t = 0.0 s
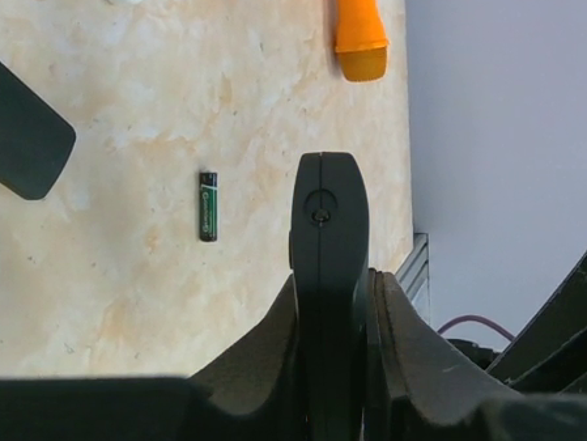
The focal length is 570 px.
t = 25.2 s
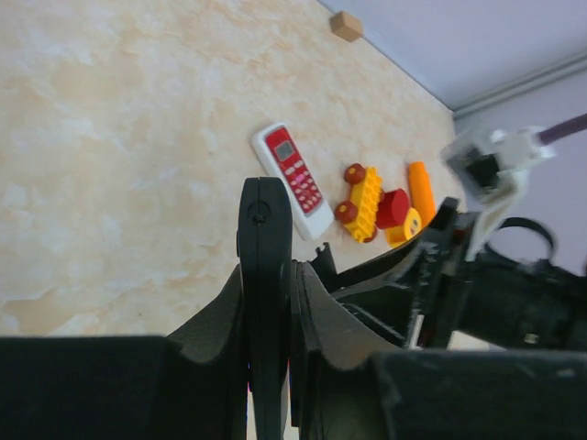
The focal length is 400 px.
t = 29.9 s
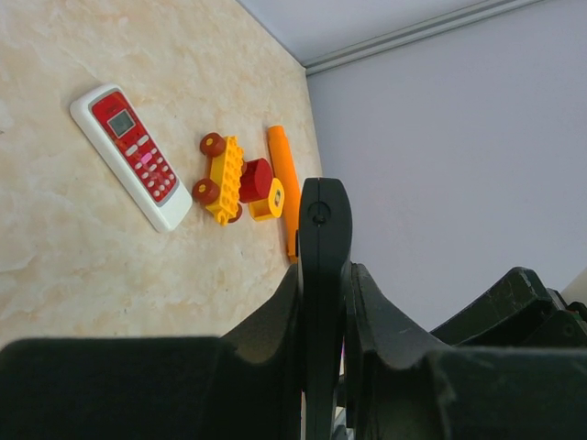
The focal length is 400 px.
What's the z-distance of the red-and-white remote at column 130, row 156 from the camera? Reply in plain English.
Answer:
351 mm or so.
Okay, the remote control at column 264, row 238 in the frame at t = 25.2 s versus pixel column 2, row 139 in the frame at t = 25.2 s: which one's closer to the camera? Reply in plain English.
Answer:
It's the remote control at column 264, row 238 in the frame at t = 25.2 s.
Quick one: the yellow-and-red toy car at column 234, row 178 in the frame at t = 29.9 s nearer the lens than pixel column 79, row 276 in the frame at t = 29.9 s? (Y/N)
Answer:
N
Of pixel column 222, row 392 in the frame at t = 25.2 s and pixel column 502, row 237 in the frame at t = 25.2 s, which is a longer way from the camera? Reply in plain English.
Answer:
It would be pixel column 502, row 237 in the frame at t = 25.2 s.
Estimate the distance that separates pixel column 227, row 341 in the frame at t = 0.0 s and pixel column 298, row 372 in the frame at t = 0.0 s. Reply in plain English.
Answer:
The distance is about 295 mm.
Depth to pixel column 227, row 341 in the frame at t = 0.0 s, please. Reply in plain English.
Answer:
Roughly 393 mm from the viewpoint.
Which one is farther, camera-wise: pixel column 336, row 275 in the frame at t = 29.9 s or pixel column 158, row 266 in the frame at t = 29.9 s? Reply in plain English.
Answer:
Farther: pixel column 158, row 266 in the frame at t = 29.9 s
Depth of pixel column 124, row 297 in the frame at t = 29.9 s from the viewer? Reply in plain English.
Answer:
It's about 338 mm away.
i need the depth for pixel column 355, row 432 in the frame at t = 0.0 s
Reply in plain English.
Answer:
Pixel column 355, row 432 in the frame at t = 0.0 s sits about 110 mm away.
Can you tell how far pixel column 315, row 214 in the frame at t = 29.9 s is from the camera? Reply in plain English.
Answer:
It's about 105 mm away.
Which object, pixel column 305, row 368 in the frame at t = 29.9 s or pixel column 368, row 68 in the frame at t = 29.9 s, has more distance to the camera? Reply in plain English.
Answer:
Pixel column 368, row 68 in the frame at t = 29.9 s lies farther out.
